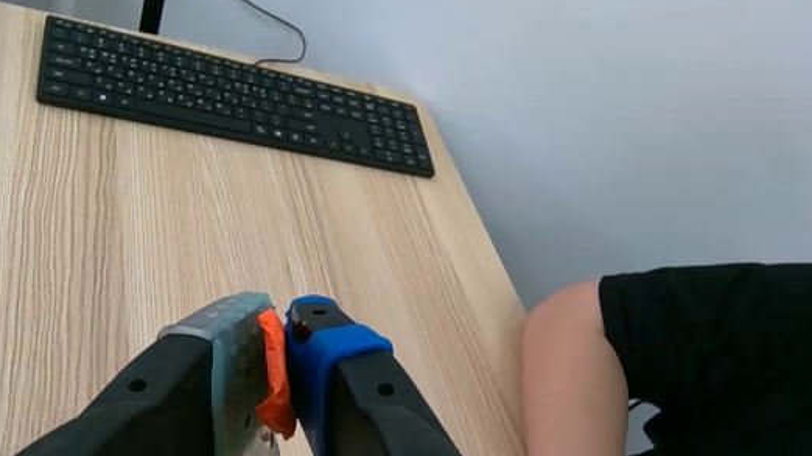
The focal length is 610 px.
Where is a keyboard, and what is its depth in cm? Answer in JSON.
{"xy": [103, 72], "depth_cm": 56.4}
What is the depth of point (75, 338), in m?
0.41
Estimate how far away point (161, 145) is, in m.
0.56
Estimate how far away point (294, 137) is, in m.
0.63
